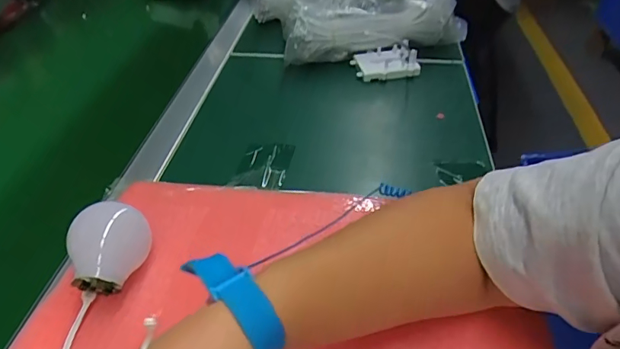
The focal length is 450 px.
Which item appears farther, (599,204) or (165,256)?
(165,256)

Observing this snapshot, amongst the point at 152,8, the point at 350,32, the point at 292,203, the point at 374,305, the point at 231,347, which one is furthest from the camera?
the point at 152,8

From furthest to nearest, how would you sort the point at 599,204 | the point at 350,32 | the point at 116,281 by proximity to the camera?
the point at 350,32, the point at 116,281, the point at 599,204

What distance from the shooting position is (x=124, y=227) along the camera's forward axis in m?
0.36

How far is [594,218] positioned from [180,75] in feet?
3.19

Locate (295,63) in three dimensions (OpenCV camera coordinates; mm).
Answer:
(-21, -161, 662)

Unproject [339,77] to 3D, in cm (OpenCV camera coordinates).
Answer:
(4.2, -13.9, 65.3)

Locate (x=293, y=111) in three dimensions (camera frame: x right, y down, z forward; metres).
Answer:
(-0.028, -0.107, 0.774)

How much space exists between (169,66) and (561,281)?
3.185ft

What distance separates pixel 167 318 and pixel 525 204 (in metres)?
0.27

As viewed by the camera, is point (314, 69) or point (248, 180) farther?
point (314, 69)

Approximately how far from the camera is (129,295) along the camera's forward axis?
14.14 inches

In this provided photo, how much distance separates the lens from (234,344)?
21.4 centimetres

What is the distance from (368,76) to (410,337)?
0.39 meters

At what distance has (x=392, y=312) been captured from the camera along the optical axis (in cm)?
29.4

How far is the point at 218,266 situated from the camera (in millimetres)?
255

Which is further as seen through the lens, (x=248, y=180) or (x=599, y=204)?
(x=248, y=180)

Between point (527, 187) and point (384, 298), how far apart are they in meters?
0.11

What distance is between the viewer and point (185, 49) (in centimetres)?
103.8

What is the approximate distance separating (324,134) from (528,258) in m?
0.54

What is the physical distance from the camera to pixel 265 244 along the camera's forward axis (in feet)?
1.34

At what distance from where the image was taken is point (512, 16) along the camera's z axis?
46.57 inches

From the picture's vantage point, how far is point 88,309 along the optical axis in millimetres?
342
